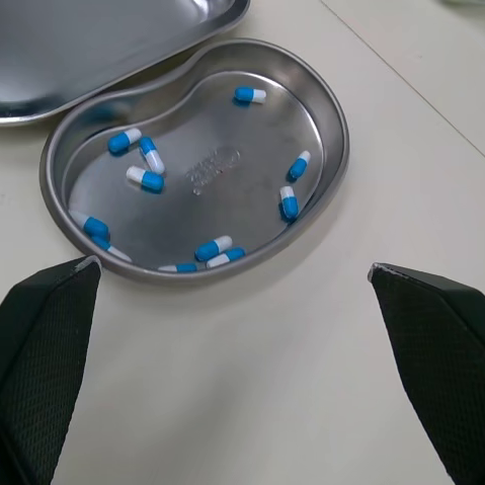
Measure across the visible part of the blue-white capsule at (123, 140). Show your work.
Physical size: about 2.1 cm
Opposite edges: (108, 149), (140, 131)
Size in pixels = sqrt((140 - 108)^2 + (149 - 131)^2) = 37 px
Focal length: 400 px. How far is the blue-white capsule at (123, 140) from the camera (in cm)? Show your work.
Depth = focal length * physical size / size in pixels = 400 * 2.1 / 37 = 22.7 cm
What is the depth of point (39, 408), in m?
0.065
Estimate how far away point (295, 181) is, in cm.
23.1
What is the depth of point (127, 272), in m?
0.172
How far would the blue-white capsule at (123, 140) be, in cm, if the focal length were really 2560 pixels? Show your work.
Depth = focal length * physical size / size in pixels = 2560 * 2.1 / 37 = 145.3 cm
